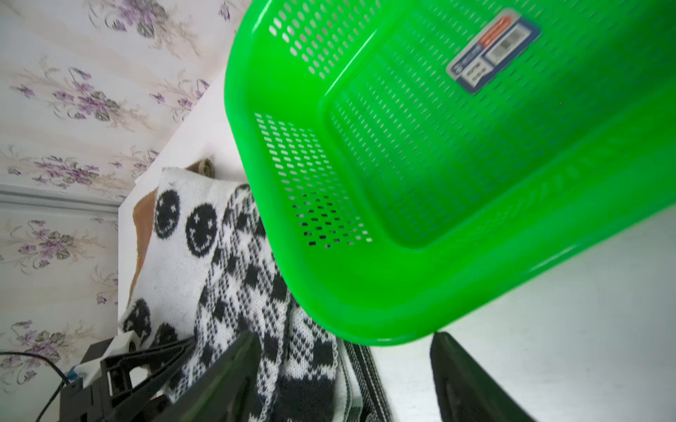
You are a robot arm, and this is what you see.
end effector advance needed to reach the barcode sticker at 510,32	153 mm.
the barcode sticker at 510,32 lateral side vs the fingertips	Right.
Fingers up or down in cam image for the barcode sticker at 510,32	Up.
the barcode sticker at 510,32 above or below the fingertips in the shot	Above.
